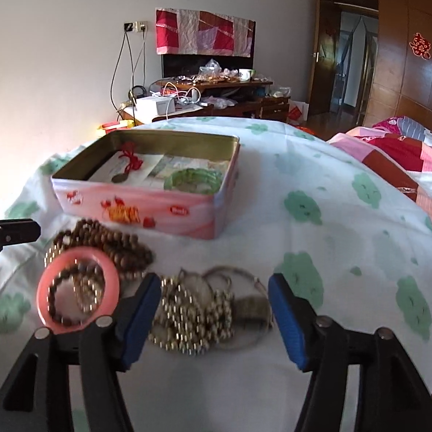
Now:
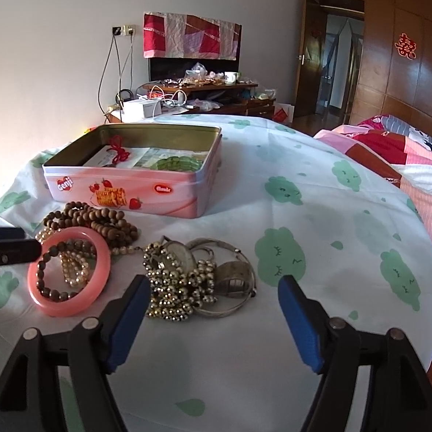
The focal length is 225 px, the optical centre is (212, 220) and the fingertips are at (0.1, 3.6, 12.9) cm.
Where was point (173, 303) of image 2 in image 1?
[190, 338]
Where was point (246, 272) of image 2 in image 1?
[265, 307]
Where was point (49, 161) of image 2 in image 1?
[58, 173]
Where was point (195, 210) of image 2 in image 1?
[212, 231]
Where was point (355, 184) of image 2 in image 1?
[375, 200]
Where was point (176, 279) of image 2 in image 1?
[193, 316]
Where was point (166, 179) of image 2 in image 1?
[182, 200]
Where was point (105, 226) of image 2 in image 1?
[117, 251]
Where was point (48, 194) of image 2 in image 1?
[58, 206]
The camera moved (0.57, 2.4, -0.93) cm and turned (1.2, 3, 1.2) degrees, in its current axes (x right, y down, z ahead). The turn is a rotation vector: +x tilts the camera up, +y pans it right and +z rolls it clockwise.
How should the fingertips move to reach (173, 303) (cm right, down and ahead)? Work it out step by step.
In image 1: (190, 338)
Lens distortion: too large to triangulate
Depth ≈ 12.9 cm
Right of the camera ≈ -2.3 cm
Down from the camera ≈ 5.1 cm
Offset = (right, down, depth) − fingertips = (-2.3, 5.1, 12.9) − (0.1, 3.6, 12.9) = (-2.4, 1.5, 0.0) cm
Between the fingers? maybe
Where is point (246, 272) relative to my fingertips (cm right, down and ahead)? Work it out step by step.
In image 1: (265, 307)
Lens distortion: too large to triangulate
Depth ≈ 14.2 cm
Right of the camera = (x − centre x) × depth / focal length = (246 − 212) × 14.2 / 225 = 2.1 cm
Down from the camera = (y − centre y) × depth / focal length = (272 − 220) × 14.2 / 225 = 3.3 cm
Offset = (right, down, depth) − fingertips = (2.1, 3.3, 14.2) − (0.1, 3.6, 12.9) = (2.0, -0.3, 1.3) cm
Between the fingers? maybe
